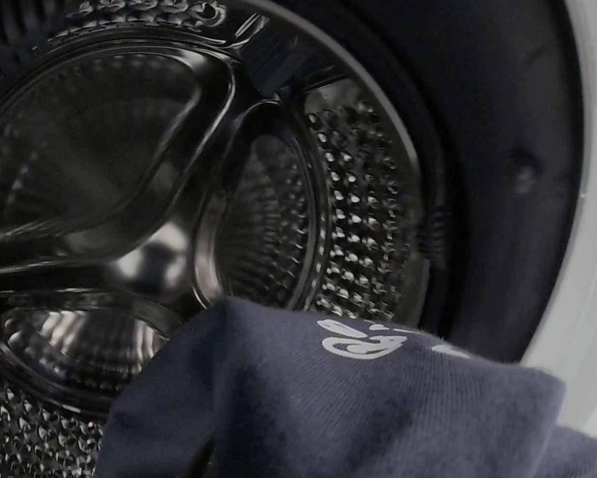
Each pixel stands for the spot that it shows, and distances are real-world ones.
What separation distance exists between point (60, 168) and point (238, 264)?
23.3 centimetres

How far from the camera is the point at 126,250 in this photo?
0.762ft

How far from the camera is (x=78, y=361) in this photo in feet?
0.706

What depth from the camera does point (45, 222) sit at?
18.4 cm

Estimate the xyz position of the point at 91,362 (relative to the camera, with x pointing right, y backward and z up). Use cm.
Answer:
(-25.7, -22.5, -14.9)

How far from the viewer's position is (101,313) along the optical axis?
0.236 m

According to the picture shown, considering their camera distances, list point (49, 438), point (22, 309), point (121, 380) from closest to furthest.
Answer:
point (49, 438), point (22, 309), point (121, 380)

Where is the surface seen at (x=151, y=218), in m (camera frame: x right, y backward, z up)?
(-0.153, -0.241, 0.026)

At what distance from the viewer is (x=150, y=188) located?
0.238m

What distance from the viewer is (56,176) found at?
0.189 m

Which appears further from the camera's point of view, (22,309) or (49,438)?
(22,309)

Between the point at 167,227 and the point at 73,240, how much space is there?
0.104m

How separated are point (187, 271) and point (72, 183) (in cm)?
16.2

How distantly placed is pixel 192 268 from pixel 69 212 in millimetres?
150

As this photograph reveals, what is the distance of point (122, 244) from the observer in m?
0.229

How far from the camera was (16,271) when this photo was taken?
0.169m

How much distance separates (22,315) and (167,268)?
0.198m

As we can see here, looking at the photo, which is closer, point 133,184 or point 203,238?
point 133,184

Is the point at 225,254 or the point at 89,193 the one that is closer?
the point at 89,193

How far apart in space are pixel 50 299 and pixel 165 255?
15.1 centimetres

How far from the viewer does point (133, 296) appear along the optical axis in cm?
24.6

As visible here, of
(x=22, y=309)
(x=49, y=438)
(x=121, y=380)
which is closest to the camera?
(x=49, y=438)

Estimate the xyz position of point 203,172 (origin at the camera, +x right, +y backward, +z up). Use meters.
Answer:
(-0.101, -0.265, 0.075)
